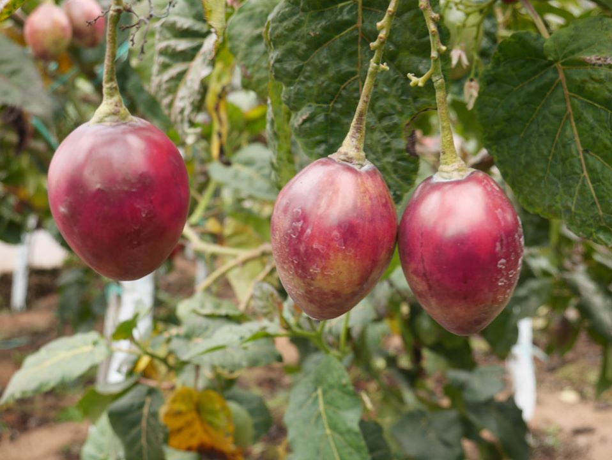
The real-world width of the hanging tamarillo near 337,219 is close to 50 millimetres.
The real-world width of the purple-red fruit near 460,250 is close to 50 millimetres.
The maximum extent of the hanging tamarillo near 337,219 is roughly 131 millimetres.
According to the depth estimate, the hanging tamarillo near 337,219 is 394 millimetres from the camera.
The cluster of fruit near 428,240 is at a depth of 397 millimetres.
